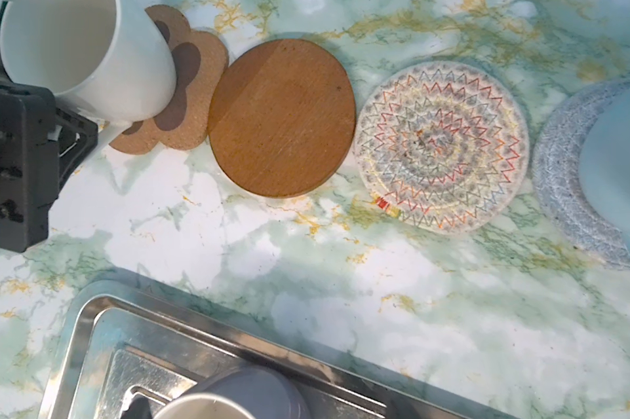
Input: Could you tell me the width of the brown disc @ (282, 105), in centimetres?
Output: 10.7 centimetres.
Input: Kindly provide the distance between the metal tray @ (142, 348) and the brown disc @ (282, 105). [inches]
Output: 7.8 inches.
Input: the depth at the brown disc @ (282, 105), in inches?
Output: 12.5 inches.
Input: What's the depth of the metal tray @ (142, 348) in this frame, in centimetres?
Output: 32.7 centimetres.
